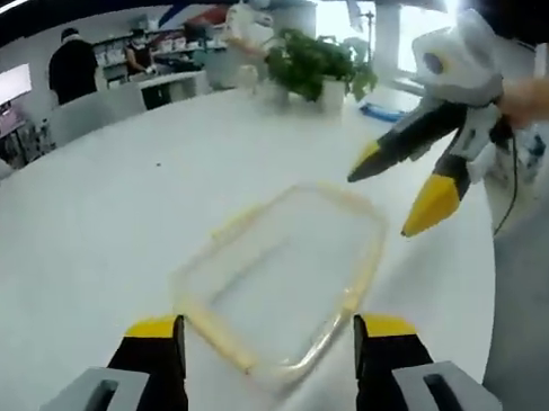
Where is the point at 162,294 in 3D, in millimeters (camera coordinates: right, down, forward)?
(-109, 88, 205)

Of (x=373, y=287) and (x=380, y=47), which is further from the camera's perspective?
(x=380, y=47)

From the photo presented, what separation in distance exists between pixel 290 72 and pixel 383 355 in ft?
2.472

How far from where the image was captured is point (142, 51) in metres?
2.682

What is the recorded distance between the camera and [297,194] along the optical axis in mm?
345

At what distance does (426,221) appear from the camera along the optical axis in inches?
5.36

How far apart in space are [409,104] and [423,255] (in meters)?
1.177

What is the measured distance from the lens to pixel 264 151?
46.7cm

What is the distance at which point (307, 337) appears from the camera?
177 millimetres

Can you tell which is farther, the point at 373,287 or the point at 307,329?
the point at 373,287

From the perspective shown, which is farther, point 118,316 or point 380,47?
point 380,47

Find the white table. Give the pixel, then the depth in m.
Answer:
(126, 239), 0.263 m

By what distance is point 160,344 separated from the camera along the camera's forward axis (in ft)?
0.240

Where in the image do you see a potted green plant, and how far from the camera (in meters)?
[319,65], 0.606 meters

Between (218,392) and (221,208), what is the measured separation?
0.229 m

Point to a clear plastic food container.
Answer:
(279, 279)

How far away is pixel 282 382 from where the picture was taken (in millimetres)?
145

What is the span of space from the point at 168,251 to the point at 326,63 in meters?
0.651

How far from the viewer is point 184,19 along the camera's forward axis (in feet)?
11.828

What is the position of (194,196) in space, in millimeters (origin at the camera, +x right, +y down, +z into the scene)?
(-118, -13, 339)
